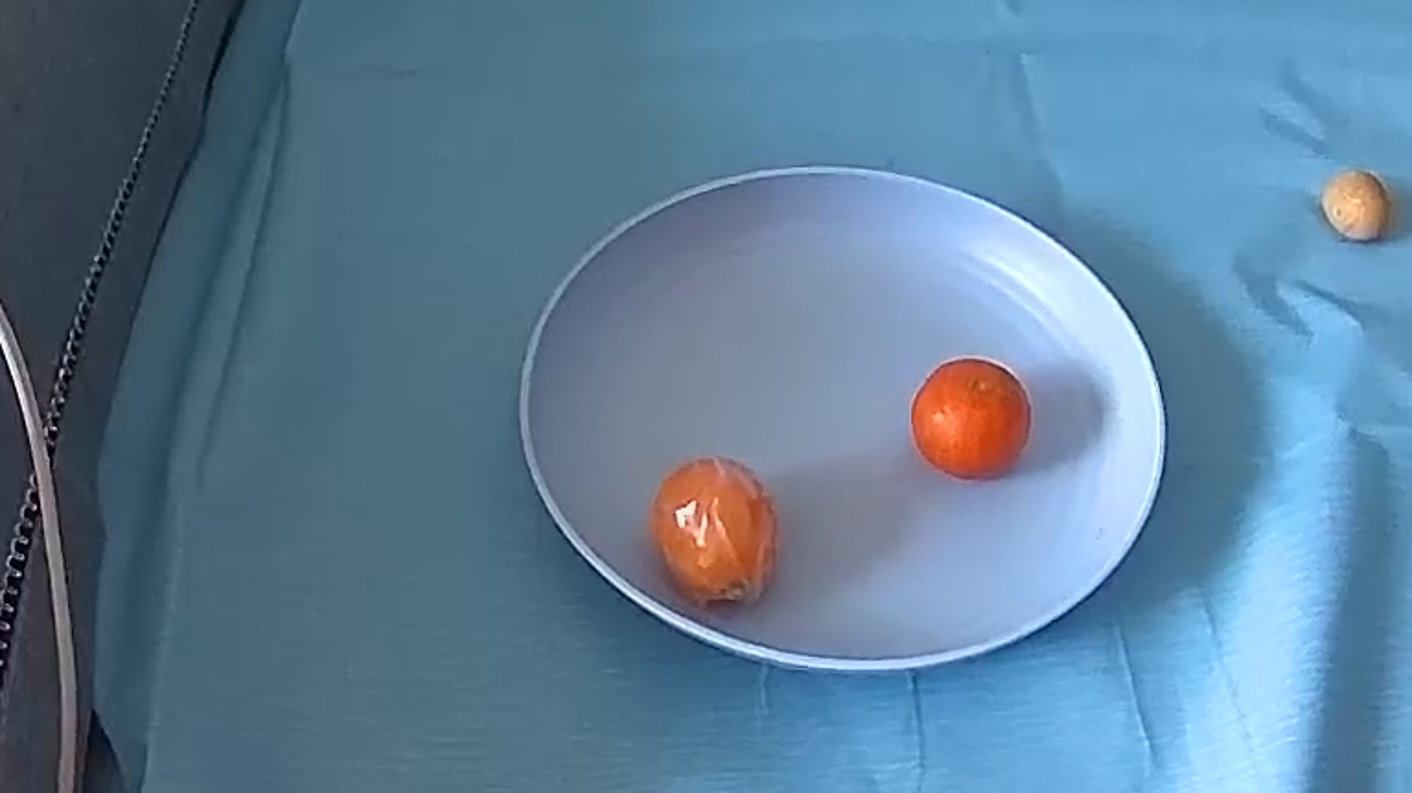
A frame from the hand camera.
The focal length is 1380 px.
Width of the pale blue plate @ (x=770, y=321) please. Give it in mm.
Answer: Around 197 mm.
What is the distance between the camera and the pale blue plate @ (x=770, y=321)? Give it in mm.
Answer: Around 444 mm.
